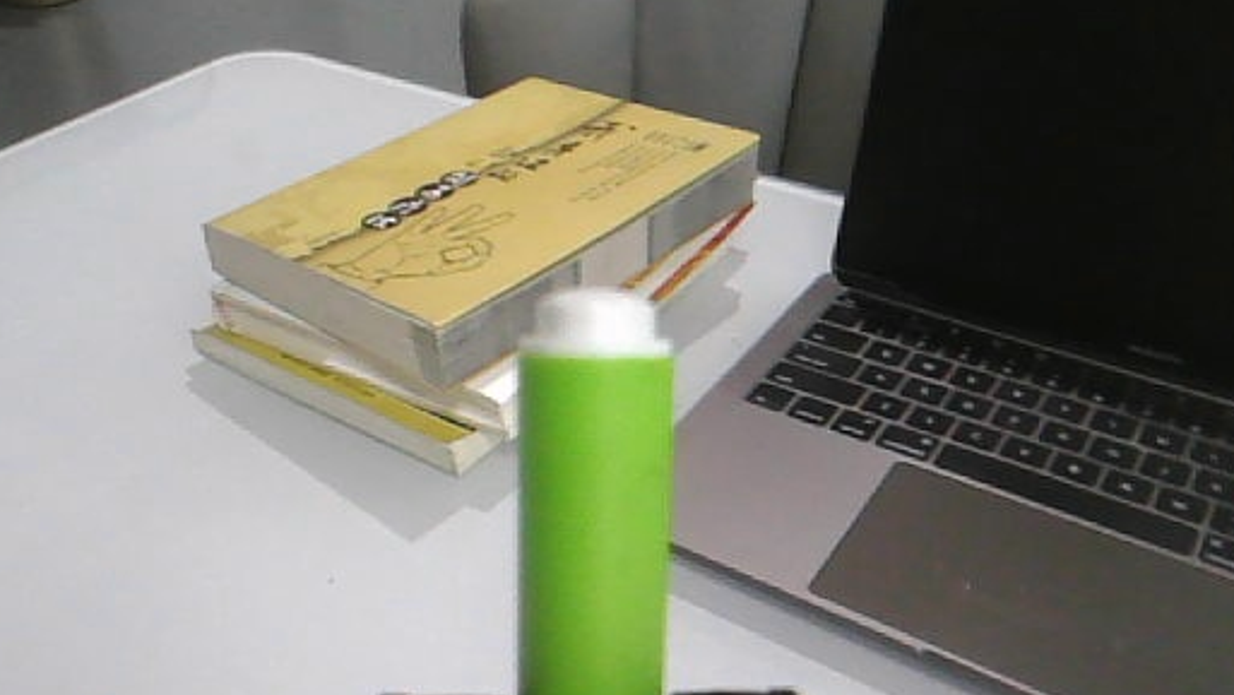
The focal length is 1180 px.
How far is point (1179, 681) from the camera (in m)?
0.38
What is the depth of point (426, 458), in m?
0.48
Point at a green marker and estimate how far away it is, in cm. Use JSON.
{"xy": [595, 366], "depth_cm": 9.8}
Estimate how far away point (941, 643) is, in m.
0.39
